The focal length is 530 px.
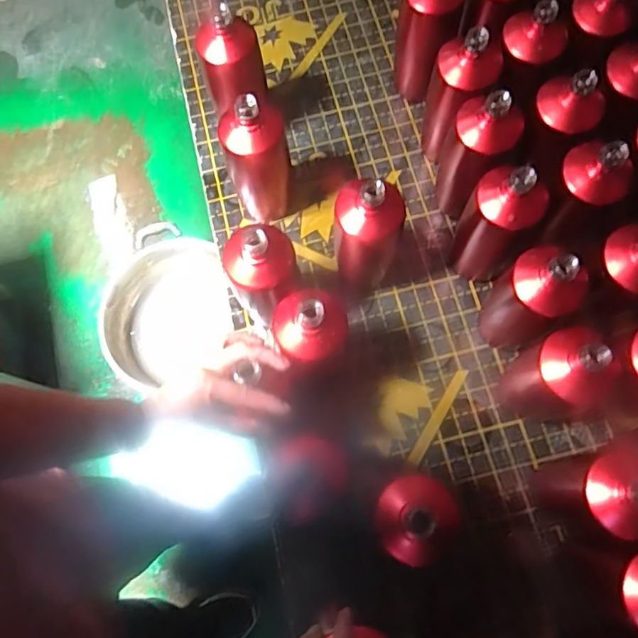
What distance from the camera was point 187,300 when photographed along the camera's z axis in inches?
47.62

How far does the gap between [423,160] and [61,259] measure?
1013mm

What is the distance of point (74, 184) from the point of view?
145.1 centimetres

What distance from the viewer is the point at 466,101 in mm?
631

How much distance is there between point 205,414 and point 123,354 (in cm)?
78.1

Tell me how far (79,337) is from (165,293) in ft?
1.00

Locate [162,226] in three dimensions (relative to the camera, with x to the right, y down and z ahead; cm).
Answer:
(-34.6, -20.5, 117.1)

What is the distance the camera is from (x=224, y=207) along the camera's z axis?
795mm

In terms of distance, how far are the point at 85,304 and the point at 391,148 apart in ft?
3.01

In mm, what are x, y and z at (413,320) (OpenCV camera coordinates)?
(130, 1, 729)

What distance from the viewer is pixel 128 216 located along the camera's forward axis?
55.45 inches

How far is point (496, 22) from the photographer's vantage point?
667mm

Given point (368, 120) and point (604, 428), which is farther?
point (368, 120)

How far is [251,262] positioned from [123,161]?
1061 mm

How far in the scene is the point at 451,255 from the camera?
2.423ft

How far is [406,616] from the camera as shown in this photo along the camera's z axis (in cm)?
65.2

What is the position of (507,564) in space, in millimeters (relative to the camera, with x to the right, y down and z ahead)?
(229, 298, 644)

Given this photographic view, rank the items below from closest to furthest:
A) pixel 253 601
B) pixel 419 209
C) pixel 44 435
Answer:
pixel 44 435
pixel 419 209
pixel 253 601

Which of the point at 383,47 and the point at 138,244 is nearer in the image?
the point at 383,47

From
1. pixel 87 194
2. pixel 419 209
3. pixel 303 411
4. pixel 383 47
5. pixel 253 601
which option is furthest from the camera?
pixel 87 194

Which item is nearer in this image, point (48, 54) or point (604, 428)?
point (604, 428)

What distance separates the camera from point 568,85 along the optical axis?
60.8 cm

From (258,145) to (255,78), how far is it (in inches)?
10.45
